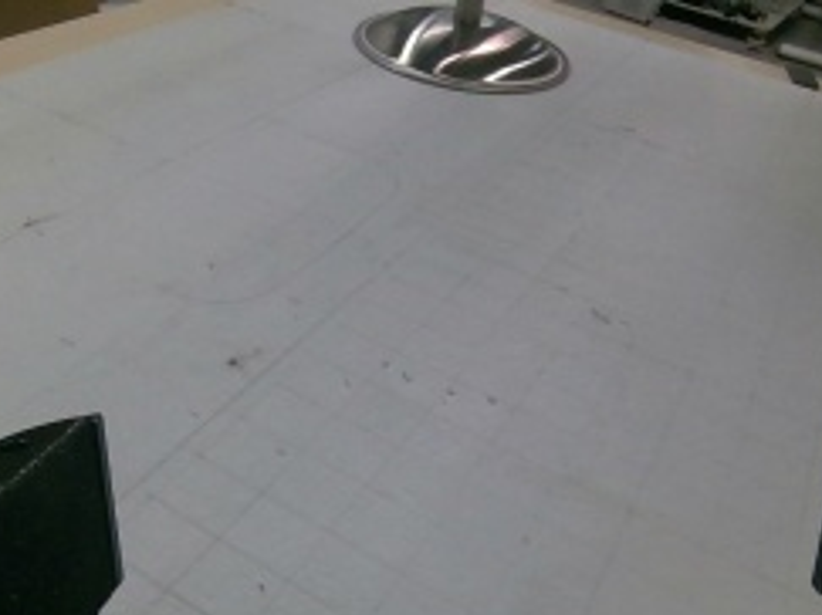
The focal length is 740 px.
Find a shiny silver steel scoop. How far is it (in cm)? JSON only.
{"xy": [458, 48], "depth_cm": 48.9}
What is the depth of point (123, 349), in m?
0.252
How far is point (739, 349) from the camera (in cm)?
30.1
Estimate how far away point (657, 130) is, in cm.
47.3
